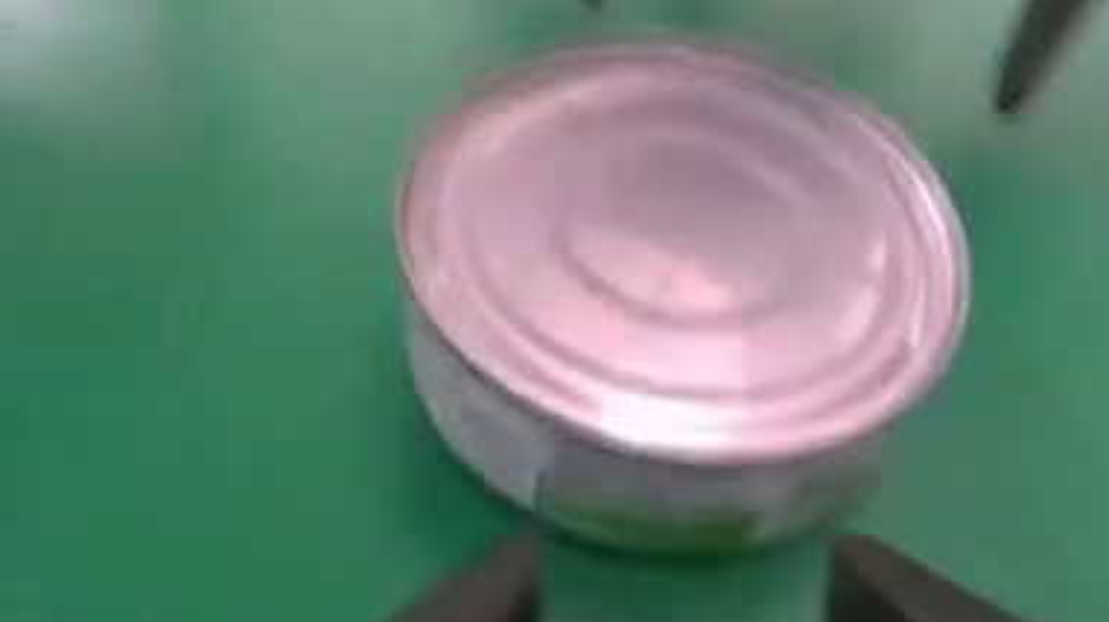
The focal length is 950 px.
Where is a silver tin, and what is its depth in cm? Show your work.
Location: (681, 240)
Edge pixels: (410, 296), (967, 296)
Size in pixels = 967 - 410 = 557 px
True size ≈ 7.2 cm
Depth = focal length * true size / size in pixels = 950 * 7.2 / 557 = 12.3 cm
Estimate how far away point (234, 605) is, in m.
0.13
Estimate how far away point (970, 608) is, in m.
0.08
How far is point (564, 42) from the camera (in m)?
0.21
